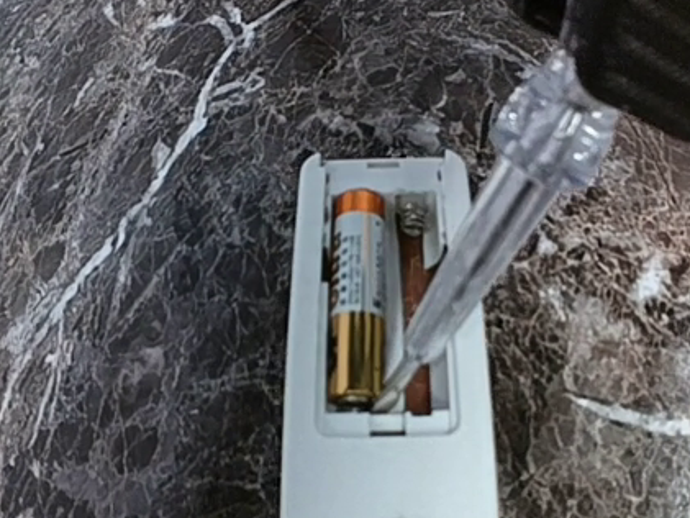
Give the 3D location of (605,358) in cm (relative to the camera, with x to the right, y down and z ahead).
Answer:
(6.7, 2.5, 13.2)

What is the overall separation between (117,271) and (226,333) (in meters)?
0.052

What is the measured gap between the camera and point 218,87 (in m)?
0.202

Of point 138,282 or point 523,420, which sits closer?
point 523,420

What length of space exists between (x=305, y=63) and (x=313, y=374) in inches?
5.29

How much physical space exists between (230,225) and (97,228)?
0.188 ft

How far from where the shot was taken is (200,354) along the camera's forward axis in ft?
0.540

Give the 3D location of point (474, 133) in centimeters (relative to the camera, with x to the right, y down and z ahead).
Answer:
(3.9, -3.9, 16.6)

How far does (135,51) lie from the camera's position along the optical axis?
226 mm

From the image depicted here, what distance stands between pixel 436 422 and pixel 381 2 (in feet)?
0.535

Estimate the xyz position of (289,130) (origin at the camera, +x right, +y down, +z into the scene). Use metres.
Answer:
(-0.019, -0.043, 0.185)

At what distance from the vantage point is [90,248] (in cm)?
19.2

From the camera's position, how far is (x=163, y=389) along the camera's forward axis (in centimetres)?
16.4

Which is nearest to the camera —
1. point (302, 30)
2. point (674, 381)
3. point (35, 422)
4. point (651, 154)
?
point (674, 381)

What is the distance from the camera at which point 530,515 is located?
12.4 centimetres

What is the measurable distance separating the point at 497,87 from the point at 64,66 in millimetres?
200

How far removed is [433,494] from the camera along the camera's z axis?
0.082 m

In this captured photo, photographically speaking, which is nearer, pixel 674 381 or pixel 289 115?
pixel 674 381

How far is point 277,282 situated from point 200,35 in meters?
0.119

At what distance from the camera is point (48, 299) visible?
0.191 m

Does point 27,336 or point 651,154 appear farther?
point 27,336

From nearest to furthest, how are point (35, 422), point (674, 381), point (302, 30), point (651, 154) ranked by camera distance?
point (674, 381)
point (651, 154)
point (35, 422)
point (302, 30)

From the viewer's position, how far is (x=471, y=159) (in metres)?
0.163
